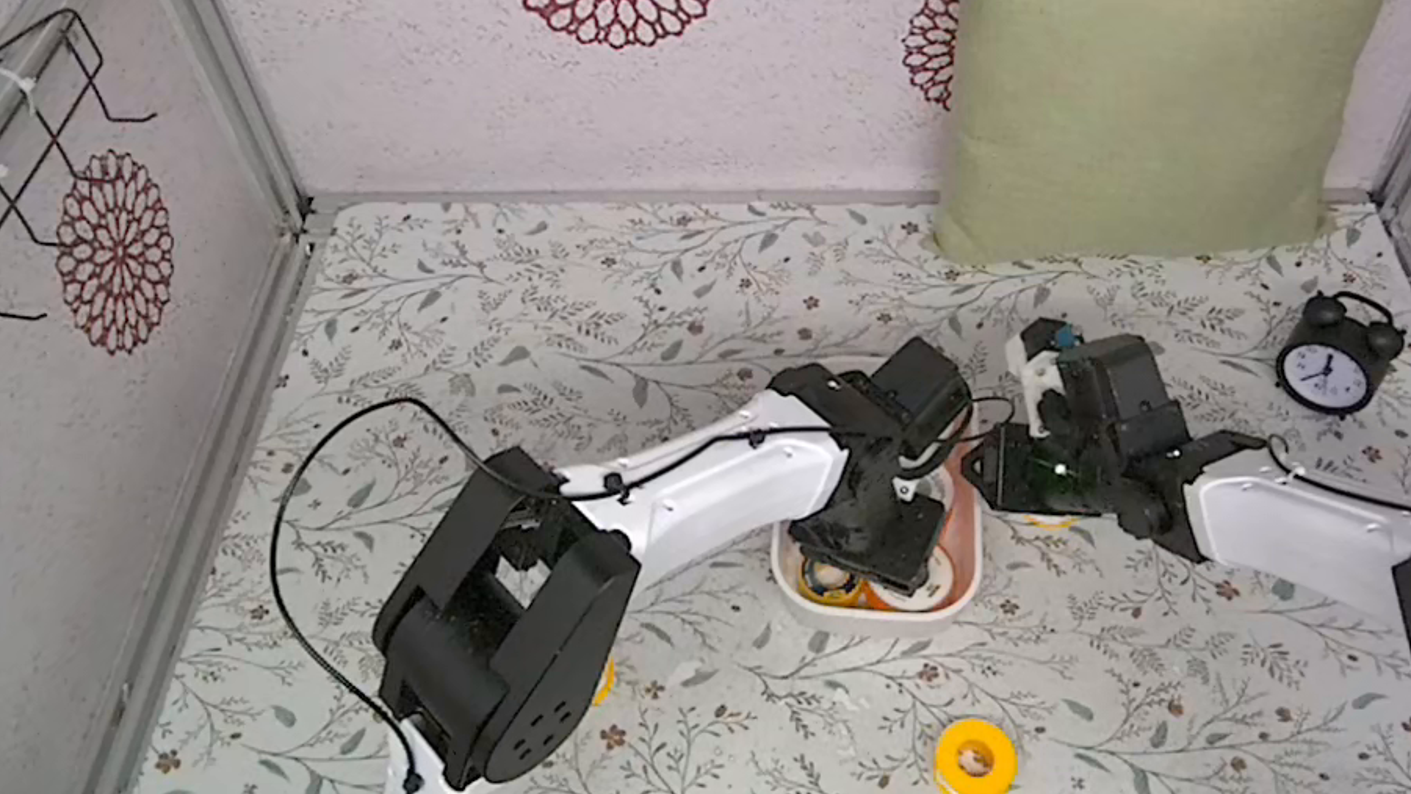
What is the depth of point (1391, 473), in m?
1.028
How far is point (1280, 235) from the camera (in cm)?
119.4
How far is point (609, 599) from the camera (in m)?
0.512
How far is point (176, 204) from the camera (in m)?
1.062
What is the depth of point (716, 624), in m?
0.936
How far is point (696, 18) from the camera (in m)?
1.129
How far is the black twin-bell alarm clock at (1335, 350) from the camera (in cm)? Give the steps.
Physical span ≈ 11.5 cm
Endpoints: (1298, 403), (1372, 298)
Apparent span = √((1372 − 1298)² + (403 − 298)²) = 128 px
Focal length ≈ 1160 px
Depth = focal length × physical span ÷ apparent span = 1160 × 11.5 ÷ 128 = 104.2 cm
